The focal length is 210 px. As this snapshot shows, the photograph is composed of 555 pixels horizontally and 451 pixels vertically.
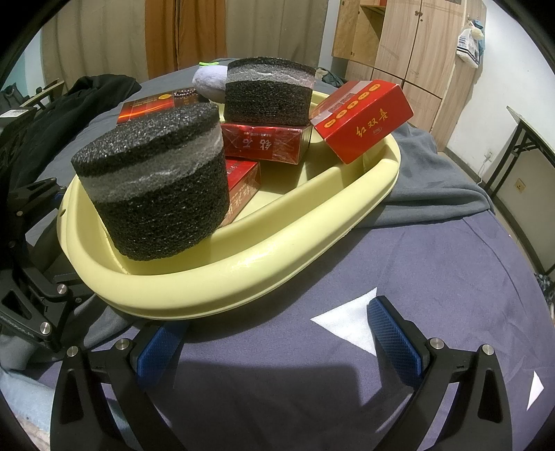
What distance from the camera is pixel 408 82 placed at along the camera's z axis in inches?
50.88

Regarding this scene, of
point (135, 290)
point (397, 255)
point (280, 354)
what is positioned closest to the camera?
point (135, 290)

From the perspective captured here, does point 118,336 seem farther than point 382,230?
No

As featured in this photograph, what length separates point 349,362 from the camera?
4.00 inches

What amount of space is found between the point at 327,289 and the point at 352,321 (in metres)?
0.025

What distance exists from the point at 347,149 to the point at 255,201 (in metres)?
0.076

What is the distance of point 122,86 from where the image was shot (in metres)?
0.449

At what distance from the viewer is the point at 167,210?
0.263ft

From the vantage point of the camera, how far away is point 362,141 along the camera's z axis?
0.419 feet

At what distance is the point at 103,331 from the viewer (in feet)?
0.295

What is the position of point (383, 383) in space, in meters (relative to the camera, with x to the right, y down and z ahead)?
(0.060, 0.086, 0.091)

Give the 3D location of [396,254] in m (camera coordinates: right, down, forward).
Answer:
(0.089, 0.016, 0.145)

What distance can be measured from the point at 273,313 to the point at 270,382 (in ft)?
0.133

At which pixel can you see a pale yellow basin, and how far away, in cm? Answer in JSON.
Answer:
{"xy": [221, 274], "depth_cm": 7.8}

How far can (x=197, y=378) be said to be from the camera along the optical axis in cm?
9.1

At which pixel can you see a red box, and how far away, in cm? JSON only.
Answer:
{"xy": [364, 117], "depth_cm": 11.7}

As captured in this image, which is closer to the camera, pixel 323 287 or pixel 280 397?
pixel 280 397

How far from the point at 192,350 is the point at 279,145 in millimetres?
141

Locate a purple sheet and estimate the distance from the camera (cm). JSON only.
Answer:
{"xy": [433, 277], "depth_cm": 13.2}

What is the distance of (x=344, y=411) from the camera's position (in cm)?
8.2
